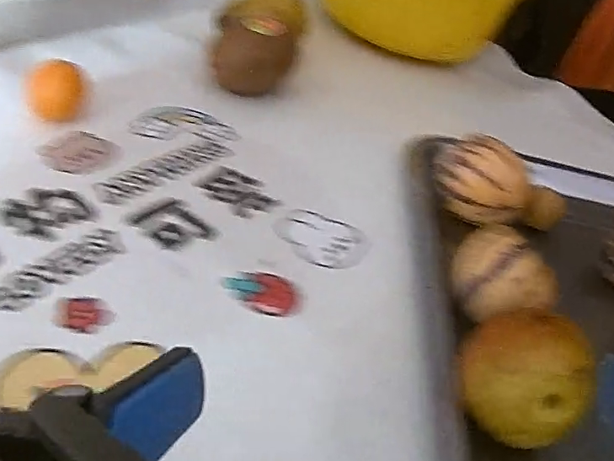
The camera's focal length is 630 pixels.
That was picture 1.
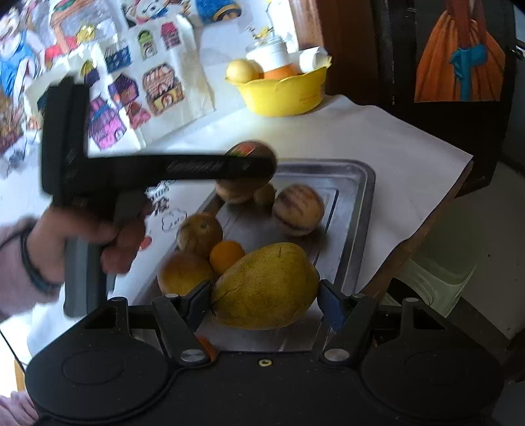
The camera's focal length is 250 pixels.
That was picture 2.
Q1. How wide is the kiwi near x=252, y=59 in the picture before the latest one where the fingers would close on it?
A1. roughly 5.3 centimeters

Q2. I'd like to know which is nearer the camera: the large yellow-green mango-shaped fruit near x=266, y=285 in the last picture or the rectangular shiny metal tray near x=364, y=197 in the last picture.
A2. the large yellow-green mango-shaped fruit

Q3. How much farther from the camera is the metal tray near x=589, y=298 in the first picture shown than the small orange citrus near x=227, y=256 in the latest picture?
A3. 10.8 centimeters

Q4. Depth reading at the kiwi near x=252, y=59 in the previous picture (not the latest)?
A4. roughly 37.4 centimeters

